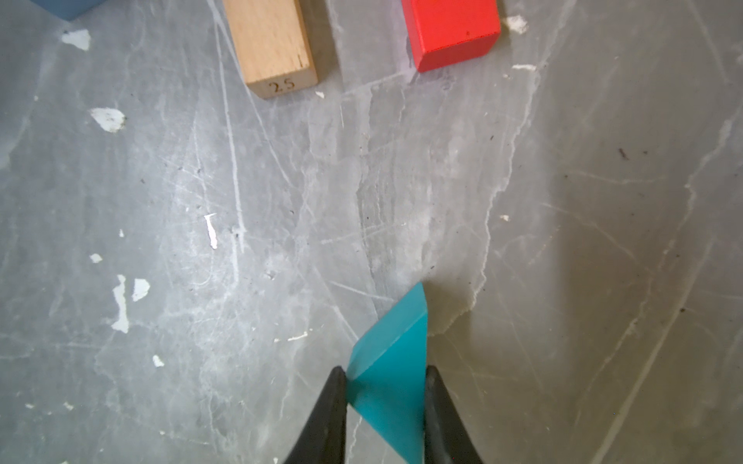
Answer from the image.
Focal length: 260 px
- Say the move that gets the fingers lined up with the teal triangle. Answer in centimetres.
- Right 0.3 centimeters / up 1.4 centimeters.
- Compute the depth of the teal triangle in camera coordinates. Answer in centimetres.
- 8.3 centimeters.
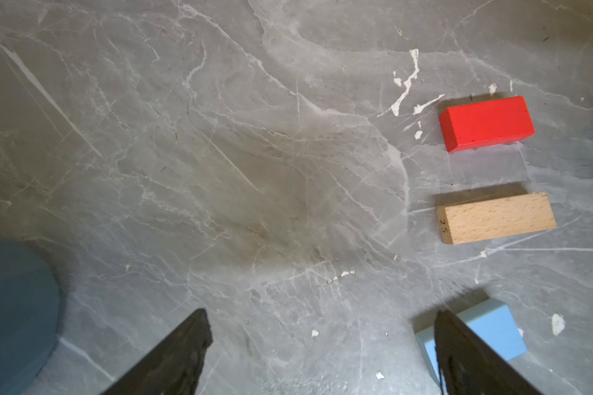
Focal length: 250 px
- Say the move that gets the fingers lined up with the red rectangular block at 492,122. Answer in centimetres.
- Right 12.8 centimeters / up 4.5 centimeters.
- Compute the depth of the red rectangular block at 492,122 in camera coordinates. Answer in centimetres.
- 18.2 centimeters.
